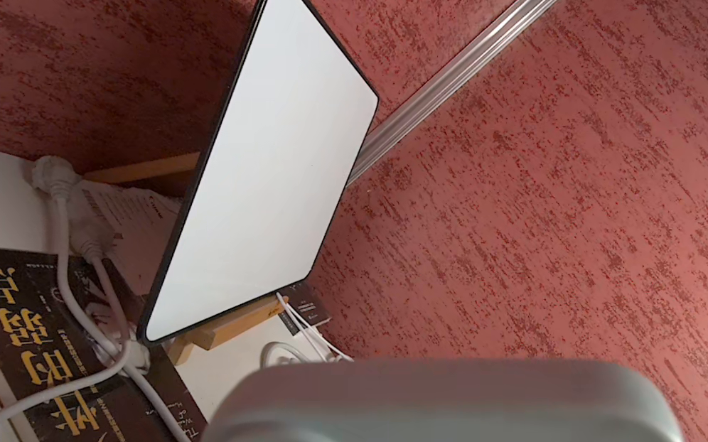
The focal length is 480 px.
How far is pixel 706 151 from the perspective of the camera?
0.70m

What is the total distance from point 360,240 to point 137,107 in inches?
16.93

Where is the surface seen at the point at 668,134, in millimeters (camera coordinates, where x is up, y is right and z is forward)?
(138, 526, 731)

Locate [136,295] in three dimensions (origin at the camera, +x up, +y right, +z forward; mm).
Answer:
(-73, -208, 526)

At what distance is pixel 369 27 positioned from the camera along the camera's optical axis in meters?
0.68

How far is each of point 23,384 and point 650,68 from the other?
0.89 meters

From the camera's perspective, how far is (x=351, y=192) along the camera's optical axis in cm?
93.3

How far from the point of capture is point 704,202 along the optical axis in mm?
695

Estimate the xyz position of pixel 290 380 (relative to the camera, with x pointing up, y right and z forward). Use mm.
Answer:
(-22, -9, 72)

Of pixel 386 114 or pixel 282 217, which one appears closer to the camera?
pixel 282 217

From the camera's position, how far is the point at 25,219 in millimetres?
510

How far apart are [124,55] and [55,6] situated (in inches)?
2.85

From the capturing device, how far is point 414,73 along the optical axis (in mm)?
832

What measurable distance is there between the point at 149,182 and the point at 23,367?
0.31m

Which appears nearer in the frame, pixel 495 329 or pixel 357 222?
pixel 495 329

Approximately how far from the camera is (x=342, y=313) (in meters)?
0.91

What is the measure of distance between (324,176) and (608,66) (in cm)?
52.5

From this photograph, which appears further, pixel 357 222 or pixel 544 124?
pixel 357 222

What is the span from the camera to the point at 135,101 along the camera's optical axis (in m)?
0.59

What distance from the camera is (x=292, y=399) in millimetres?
68

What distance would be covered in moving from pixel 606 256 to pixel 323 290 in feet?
1.71
